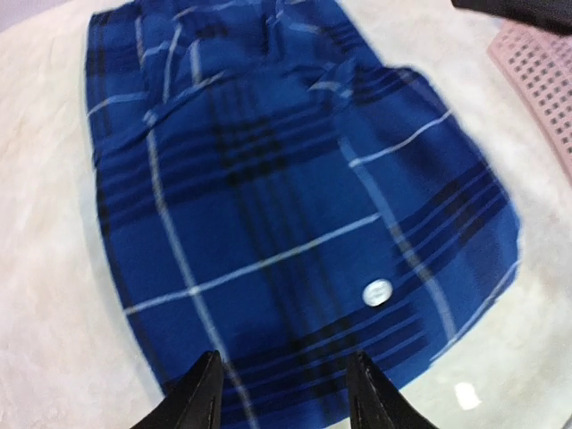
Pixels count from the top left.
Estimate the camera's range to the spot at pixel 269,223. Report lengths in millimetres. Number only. 156
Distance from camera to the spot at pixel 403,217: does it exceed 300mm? Nope
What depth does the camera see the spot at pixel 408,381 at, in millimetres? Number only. 139
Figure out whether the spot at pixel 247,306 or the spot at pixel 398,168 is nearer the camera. spot at pixel 247,306
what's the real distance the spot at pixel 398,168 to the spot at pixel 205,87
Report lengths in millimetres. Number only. 131
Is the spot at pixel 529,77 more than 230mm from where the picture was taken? Yep
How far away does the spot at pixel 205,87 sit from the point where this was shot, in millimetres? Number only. 168
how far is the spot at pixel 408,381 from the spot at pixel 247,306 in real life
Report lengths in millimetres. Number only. 98
